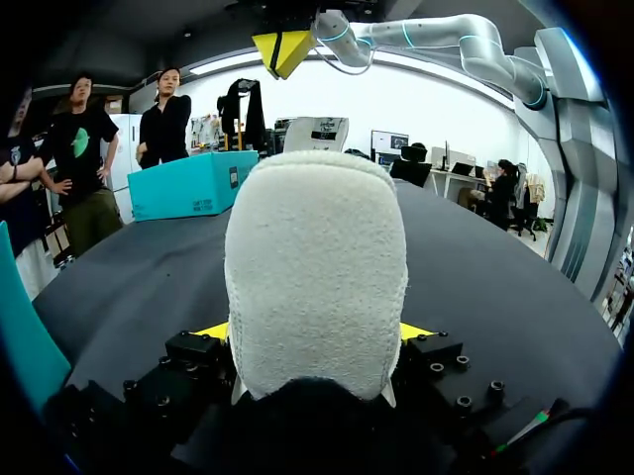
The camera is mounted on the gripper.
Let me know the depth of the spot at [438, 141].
approximately 270.5 cm
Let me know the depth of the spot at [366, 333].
approximately 5.1 cm
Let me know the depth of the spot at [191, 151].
approximately 289.4 cm
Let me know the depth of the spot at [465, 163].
approximately 265.5 cm
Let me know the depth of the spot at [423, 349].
approximately 6.1 cm
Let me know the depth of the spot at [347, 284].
approximately 5.0 cm
